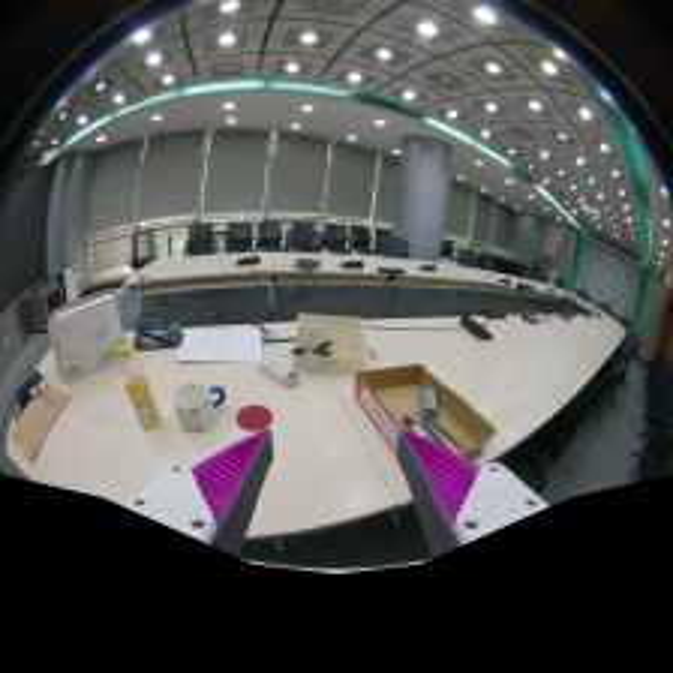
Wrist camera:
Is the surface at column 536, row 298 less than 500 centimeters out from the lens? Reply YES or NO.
YES.
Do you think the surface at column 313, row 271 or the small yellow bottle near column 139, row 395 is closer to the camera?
The small yellow bottle near column 139, row 395, it seems.
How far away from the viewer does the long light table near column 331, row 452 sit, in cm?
53.0 centimeters from the camera.
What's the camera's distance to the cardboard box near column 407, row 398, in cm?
It's roughly 72.2 centimeters from the lens.
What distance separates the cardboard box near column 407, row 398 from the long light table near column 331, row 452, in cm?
Best guess: 29.5 centimeters.
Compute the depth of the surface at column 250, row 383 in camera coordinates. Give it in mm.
I'd say 712 millimeters.
